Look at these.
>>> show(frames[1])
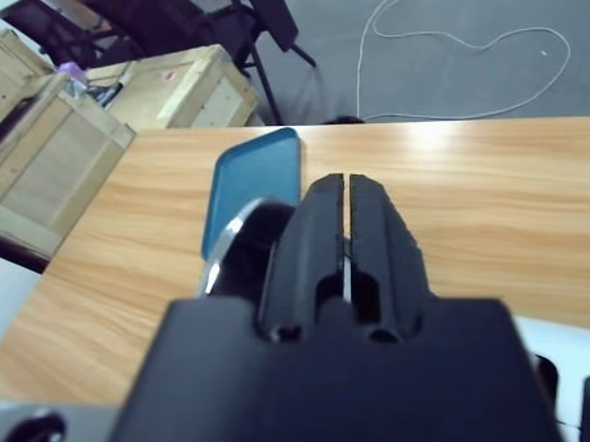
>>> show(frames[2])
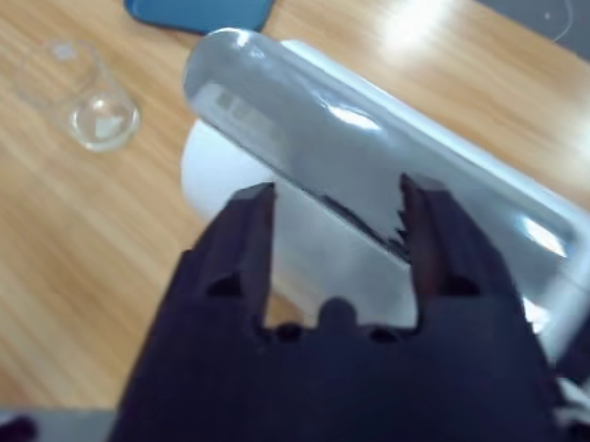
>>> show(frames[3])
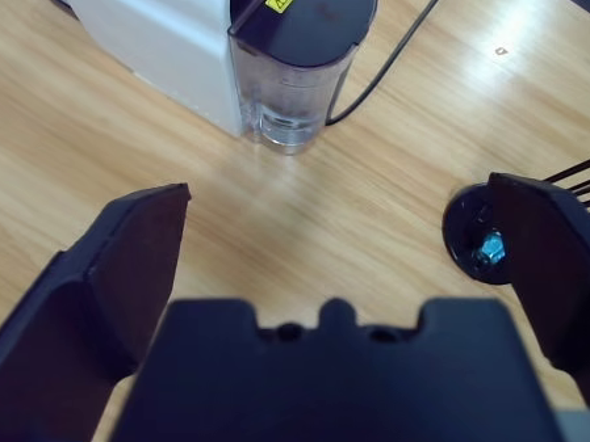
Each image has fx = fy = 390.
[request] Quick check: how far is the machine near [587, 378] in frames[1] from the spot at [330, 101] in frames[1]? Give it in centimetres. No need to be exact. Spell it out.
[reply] one hundred eighty-eight centimetres
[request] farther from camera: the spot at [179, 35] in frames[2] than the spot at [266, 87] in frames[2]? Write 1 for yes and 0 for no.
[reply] 1
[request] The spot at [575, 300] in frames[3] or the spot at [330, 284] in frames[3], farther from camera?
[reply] the spot at [330, 284] in frames[3]
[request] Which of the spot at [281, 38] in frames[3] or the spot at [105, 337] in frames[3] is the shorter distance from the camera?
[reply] the spot at [105, 337] in frames[3]
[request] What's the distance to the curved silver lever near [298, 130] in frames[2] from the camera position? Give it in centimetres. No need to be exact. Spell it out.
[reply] fifteen centimetres
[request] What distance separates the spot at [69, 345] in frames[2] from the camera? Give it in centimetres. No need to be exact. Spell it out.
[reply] thirty-five centimetres
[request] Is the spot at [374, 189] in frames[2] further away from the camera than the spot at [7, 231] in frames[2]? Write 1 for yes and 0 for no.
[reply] 0
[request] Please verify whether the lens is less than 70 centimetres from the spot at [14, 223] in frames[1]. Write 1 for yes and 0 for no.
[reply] 0
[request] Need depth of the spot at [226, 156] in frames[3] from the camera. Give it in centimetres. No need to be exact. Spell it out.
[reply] forty centimetres
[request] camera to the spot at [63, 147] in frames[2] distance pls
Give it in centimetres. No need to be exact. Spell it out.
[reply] forty-two centimetres
